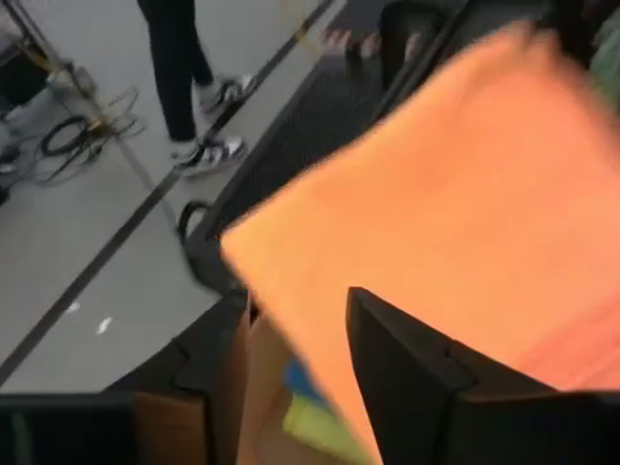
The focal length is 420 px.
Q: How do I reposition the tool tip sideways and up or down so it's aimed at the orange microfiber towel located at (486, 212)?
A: right: 3.7 inches and up: 0.0 inches
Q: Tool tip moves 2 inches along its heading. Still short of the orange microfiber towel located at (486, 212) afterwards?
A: yep
